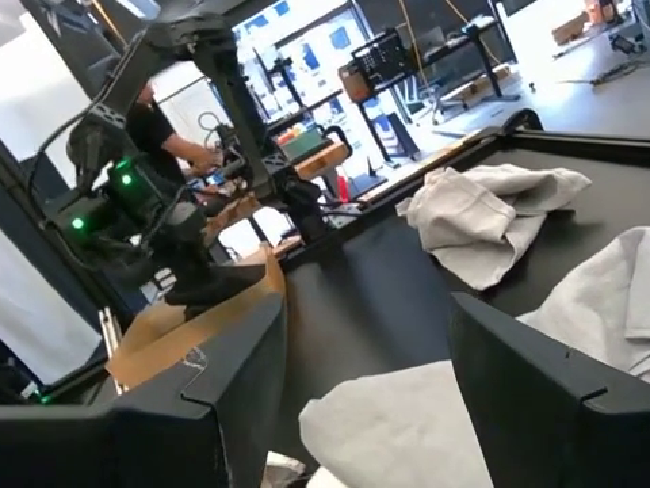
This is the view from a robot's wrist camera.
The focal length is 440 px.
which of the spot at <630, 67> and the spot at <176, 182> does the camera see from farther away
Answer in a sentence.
The spot at <630, 67> is farther.
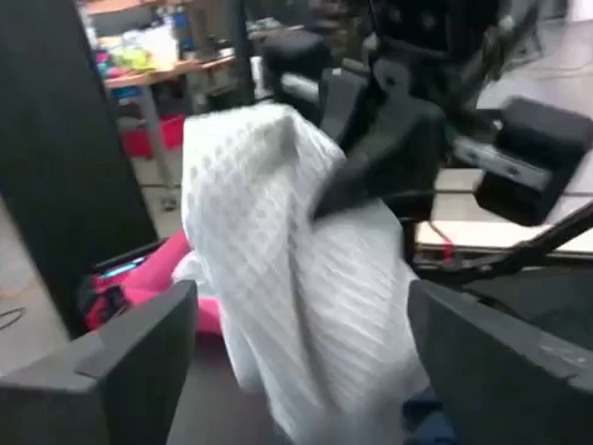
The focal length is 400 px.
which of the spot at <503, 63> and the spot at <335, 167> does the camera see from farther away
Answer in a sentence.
The spot at <503, 63> is farther.
